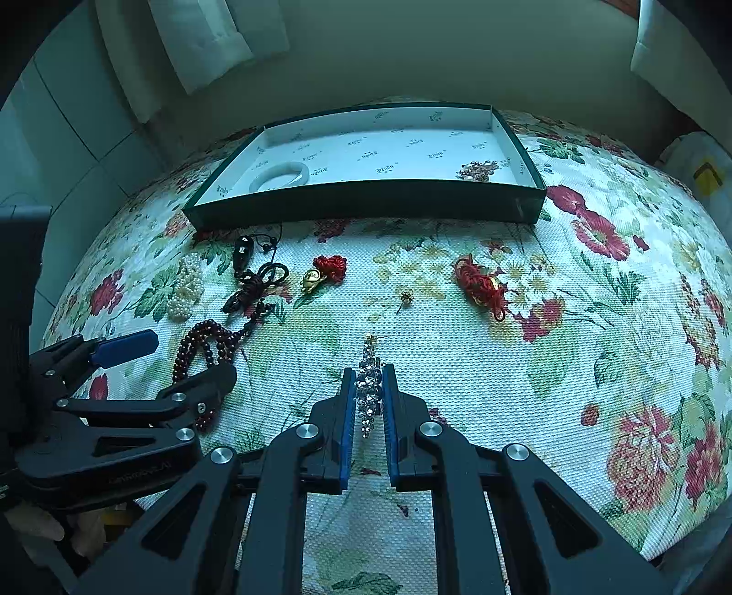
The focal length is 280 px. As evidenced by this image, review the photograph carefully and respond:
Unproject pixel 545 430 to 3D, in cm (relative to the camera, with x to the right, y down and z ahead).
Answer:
(9.0, 6.3, 11.2)

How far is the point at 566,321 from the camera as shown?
5.62 inches

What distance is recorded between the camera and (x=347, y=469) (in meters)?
0.07

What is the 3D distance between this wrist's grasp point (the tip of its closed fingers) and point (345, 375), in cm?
2.0

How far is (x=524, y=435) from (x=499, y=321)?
6.6 cm

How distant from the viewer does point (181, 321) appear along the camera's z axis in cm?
19.1

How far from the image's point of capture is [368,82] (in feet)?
1.49

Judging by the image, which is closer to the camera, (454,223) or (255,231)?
(454,223)

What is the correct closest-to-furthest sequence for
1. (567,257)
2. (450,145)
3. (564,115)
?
(567,257) < (450,145) < (564,115)

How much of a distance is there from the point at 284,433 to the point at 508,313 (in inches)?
5.41

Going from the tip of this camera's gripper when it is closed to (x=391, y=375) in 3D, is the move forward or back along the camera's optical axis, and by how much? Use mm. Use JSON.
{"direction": "back", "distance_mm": 19}

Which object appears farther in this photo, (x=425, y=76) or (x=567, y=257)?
(x=425, y=76)

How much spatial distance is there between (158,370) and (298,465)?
178 mm

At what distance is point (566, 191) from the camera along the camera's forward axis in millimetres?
210

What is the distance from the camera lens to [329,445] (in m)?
0.08

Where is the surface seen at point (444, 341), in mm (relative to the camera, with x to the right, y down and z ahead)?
(41, 19, 151)

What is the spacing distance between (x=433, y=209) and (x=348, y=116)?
232 mm

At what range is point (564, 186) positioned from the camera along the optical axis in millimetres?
214

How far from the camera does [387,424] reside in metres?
0.09

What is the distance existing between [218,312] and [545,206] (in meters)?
0.28

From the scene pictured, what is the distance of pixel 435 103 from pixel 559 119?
1.056 ft

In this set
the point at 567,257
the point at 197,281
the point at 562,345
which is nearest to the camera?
the point at 562,345

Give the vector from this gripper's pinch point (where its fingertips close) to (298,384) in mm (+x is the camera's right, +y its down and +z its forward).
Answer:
(-41, 7, 21)

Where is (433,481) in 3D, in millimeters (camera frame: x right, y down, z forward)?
(18, 48, 65)

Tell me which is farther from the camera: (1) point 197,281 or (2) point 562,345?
(1) point 197,281

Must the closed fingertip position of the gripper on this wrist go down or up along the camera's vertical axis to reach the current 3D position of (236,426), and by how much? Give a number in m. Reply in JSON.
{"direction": "down", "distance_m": 0.033}

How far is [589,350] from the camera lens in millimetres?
129
